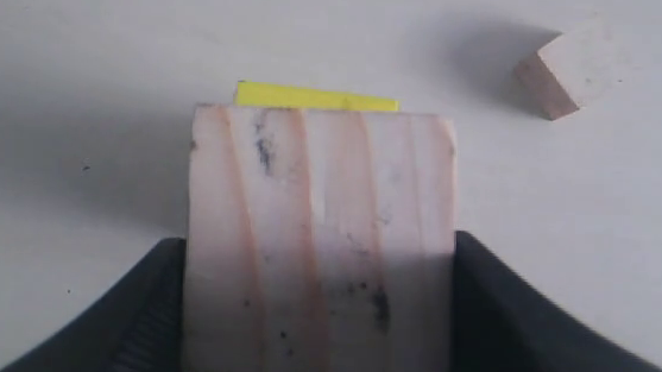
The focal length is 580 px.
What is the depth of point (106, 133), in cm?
35.8
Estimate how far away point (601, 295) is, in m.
0.332
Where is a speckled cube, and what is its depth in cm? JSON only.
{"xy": [321, 252], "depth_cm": 10.3}
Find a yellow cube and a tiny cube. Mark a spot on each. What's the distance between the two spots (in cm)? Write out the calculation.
Yellow cube: at (314, 99), depth: about 21.2 cm
Tiny cube: at (567, 73), depth: about 31.5 cm
Offset in the image plane: about 13.8 cm
Depth offset = 31.5 - 21.2 = 10.3 cm
Distance = sqrt(offset in the image plane^2 + depth offset^2) = sqrt(13.8^2 + 10.3^2) = 17.2 cm
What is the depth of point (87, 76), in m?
0.364
